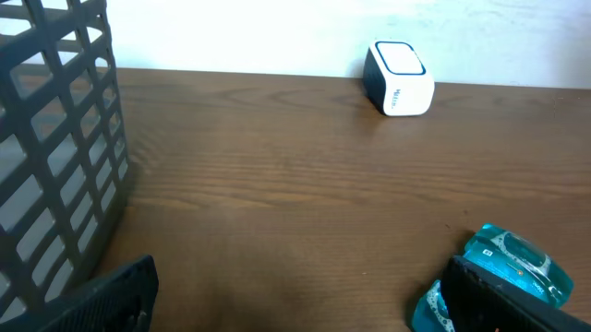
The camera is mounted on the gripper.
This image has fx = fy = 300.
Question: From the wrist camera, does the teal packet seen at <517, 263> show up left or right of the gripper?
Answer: right

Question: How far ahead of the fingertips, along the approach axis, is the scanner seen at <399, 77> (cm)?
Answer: 39.7 cm

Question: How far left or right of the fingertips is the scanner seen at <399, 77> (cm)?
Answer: right: 15.5 cm

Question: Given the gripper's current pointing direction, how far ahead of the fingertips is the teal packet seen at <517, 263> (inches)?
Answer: 3.1 in

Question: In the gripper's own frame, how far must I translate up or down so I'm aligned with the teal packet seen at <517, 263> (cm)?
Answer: down: 7.4 cm

